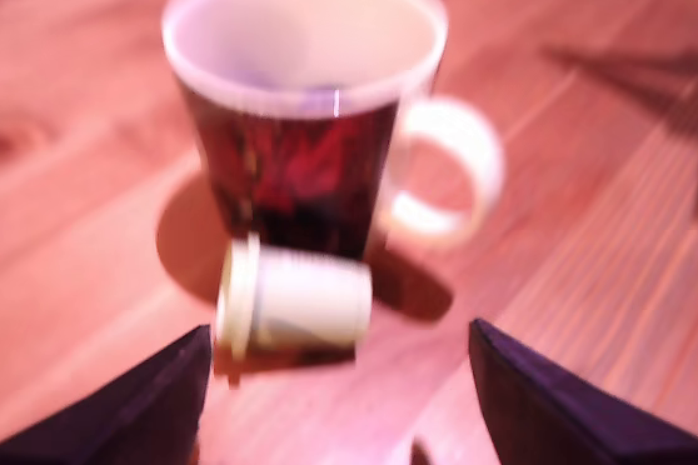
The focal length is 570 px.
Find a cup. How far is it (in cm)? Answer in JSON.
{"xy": [304, 54], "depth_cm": 22.5}
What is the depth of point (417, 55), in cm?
18.5
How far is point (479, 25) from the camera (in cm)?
33.3
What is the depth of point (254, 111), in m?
0.150
